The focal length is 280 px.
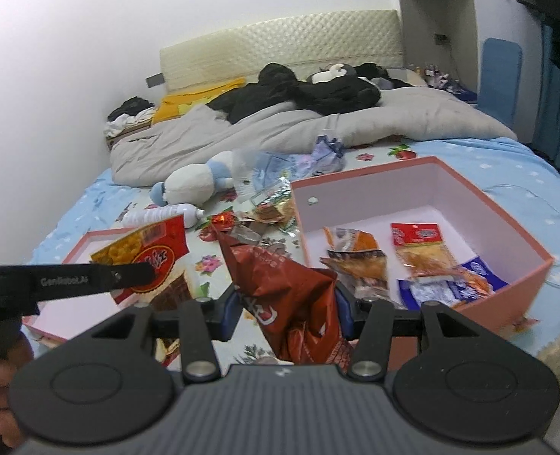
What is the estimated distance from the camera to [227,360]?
0.368 meters

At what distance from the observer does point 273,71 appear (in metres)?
1.222

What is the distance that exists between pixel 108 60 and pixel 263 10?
1.324 metres

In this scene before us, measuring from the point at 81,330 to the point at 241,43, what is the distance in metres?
2.008

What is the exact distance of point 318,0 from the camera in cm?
155.6

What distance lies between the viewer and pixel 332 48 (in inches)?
67.03

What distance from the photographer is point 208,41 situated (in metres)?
1.697

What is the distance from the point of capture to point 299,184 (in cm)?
51.4

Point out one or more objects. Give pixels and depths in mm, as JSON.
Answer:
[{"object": "box lid", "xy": [77, 250], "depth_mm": 641}, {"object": "crumpled dark red snack bag", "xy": [291, 300], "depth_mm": 123}, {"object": "open pink box", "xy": [489, 197], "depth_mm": 351}]

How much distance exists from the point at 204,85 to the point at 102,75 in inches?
34.66

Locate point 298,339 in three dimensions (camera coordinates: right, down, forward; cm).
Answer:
(0.8, 5.1, 12.0)

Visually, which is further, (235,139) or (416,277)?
(235,139)

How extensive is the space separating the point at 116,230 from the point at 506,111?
2050 millimetres

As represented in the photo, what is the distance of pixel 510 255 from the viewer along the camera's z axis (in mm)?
318

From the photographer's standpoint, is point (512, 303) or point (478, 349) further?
point (512, 303)

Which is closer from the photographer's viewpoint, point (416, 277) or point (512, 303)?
point (512, 303)

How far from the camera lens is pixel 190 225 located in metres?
0.647

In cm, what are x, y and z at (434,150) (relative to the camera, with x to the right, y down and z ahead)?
(47.5, -23.7, 75.3)
